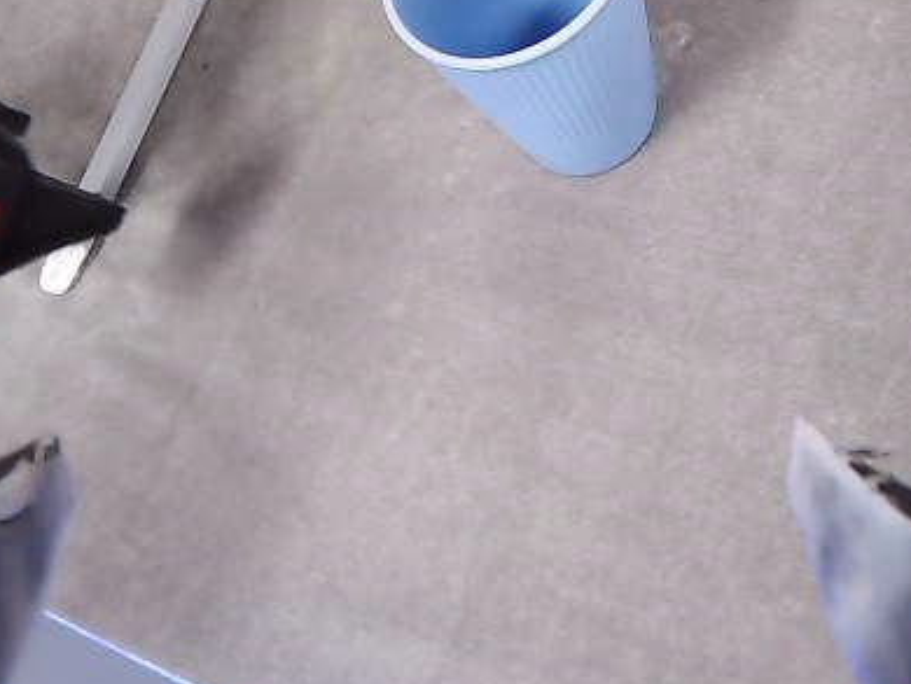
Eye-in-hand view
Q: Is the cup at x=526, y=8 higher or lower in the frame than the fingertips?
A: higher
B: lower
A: A: higher
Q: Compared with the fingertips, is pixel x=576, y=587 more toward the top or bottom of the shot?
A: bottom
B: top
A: A: bottom
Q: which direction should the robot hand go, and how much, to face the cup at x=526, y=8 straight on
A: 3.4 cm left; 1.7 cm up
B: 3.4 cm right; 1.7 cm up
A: B: 3.4 cm right; 1.7 cm up
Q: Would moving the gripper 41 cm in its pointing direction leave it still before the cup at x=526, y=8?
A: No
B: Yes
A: A: No
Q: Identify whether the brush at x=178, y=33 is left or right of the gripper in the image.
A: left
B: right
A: A: left
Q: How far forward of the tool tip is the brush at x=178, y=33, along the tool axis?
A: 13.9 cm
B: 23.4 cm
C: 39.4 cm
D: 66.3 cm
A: C: 39.4 cm
